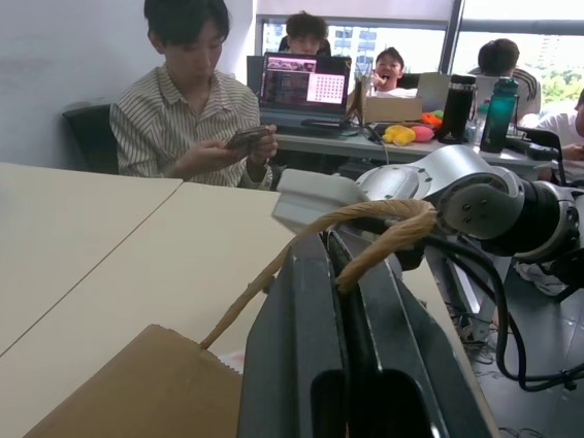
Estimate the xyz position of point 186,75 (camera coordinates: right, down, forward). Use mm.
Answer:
(-240, -326, 909)

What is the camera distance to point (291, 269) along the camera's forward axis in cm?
7.4

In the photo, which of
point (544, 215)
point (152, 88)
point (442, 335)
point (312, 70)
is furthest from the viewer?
point (312, 70)

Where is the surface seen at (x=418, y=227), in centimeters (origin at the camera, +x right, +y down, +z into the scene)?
(2.4, 0.2, 7.7)

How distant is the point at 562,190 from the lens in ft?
1.105

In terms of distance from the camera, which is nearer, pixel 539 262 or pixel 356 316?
pixel 356 316

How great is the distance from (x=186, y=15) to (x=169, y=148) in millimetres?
295

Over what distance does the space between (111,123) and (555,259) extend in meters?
0.914

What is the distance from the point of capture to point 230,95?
1.021 metres

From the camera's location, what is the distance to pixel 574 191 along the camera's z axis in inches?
13.39

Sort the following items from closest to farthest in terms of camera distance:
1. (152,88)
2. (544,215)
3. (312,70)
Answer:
(544,215), (152,88), (312,70)

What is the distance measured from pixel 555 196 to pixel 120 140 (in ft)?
2.895

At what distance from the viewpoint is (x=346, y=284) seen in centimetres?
7.2

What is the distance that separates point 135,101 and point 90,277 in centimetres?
57.9

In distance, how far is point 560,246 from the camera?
324 mm

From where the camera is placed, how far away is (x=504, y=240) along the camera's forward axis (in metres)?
0.328

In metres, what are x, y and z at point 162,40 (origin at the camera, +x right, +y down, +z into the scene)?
(-0.280, -0.386, 0.862)

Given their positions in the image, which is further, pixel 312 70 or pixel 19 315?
pixel 312 70

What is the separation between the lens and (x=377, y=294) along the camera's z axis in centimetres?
6.9

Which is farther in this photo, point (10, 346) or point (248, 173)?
point (248, 173)

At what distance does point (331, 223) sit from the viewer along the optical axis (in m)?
0.095

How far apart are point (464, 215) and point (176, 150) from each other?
0.790 metres

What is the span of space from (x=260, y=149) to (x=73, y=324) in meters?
0.608
